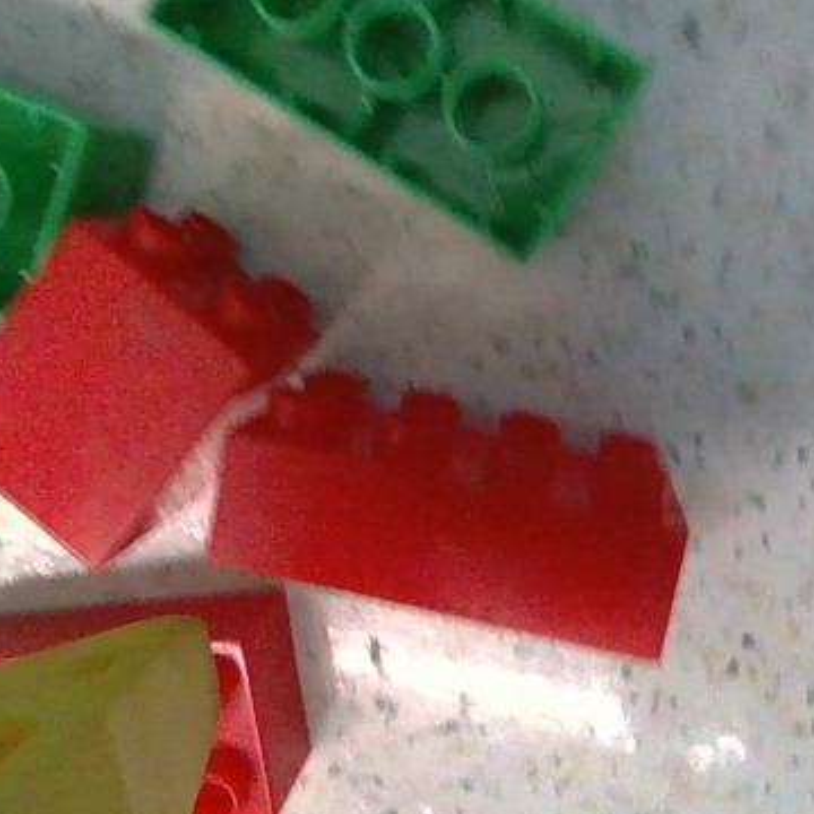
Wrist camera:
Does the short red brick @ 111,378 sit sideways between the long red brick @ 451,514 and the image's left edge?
Yes
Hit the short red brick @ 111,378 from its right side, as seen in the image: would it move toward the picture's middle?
No
